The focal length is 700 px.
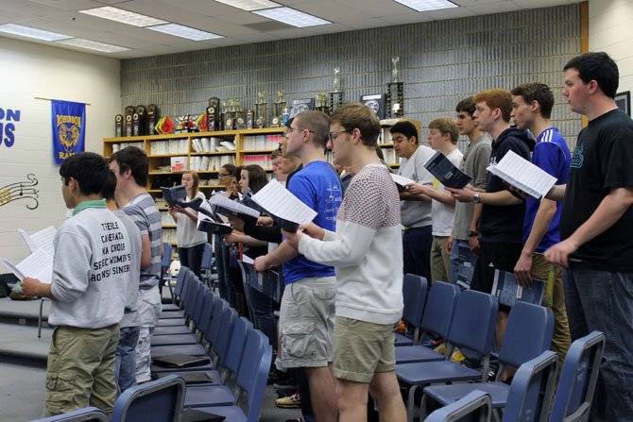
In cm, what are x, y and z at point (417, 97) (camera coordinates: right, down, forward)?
(135, -152, 941)

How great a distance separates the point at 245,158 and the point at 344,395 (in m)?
8.13

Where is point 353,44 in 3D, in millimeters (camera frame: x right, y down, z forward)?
(526, -2342, 9867)

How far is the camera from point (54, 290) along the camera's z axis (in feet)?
8.70

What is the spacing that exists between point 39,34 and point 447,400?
925 cm

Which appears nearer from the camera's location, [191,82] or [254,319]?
[254,319]

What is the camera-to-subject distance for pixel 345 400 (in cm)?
258

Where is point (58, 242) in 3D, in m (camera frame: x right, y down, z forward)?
(-0.99, 0.12, 2.70)

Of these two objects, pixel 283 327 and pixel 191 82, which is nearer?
pixel 283 327

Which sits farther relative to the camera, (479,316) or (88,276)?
(479,316)

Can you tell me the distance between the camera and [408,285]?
4281 millimetres

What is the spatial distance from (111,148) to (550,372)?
35.0 ft

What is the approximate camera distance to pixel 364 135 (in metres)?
2.69

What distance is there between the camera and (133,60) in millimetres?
12141

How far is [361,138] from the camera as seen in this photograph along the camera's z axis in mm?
2686

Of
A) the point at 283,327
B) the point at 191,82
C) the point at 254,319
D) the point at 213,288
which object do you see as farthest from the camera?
the point at 191,82

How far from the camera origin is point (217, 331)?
3.76 m

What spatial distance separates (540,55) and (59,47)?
7.37 m

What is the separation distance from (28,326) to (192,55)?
5473 millimetres

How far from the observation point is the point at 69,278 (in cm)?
263

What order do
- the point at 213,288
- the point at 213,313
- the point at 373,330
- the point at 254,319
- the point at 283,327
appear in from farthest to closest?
the point at 213,288 → the point at 254,319 → the point at 213,313 → the point at 283,327 → the point at 373,330

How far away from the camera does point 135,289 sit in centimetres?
316

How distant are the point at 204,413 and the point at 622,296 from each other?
166 centimetres
